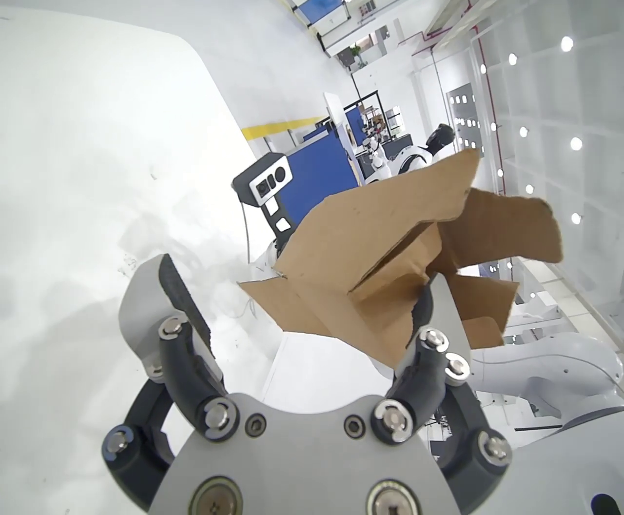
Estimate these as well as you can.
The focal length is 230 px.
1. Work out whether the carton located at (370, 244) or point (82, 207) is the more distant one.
point (82, 207)
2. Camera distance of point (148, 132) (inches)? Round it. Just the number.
13
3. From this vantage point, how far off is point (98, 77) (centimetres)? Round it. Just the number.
28
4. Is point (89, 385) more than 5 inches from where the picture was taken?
Yep.
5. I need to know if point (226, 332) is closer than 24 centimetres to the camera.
Nope.
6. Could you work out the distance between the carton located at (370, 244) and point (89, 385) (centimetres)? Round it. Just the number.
28
